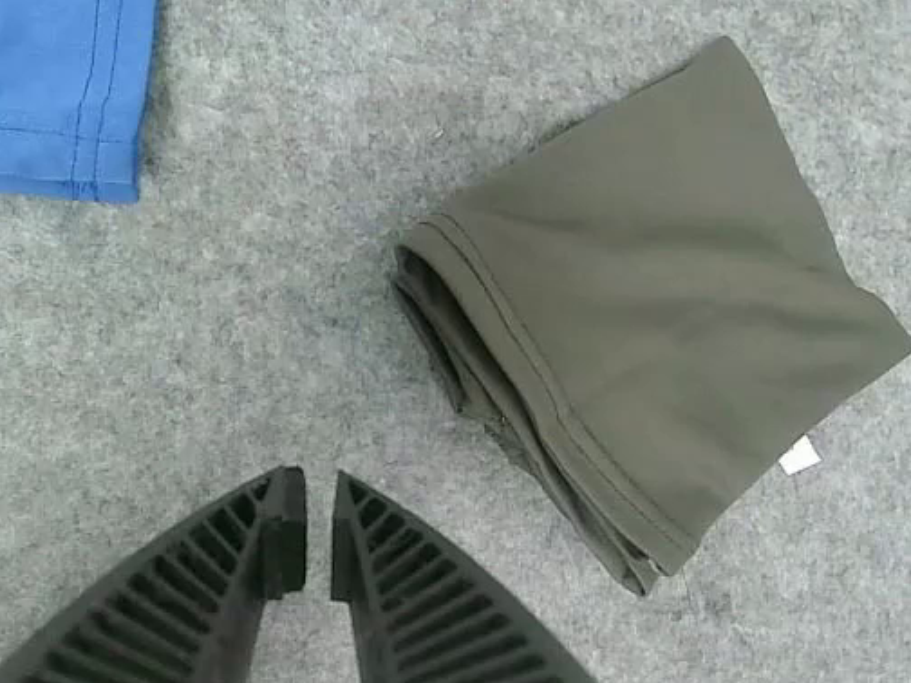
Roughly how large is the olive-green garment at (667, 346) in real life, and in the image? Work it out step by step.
True span ~ 14.8 cm
Edges: (547, 143), (750, 485)
Apparent span = sqrt((750 - 547)**2 + (485 - 143)**2) = 398 px
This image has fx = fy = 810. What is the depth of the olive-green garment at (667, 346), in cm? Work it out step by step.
Depth = focal length * true span / apparent span = 810 * 14.8 / 398 = 30.1 cm
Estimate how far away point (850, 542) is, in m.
0.354
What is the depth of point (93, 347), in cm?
26.9
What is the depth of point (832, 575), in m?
0.351
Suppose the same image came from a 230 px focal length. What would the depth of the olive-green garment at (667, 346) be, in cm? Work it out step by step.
Depth = focal length * true span / apparent span = 230 * 14.8 / 398 = 8.6 cm
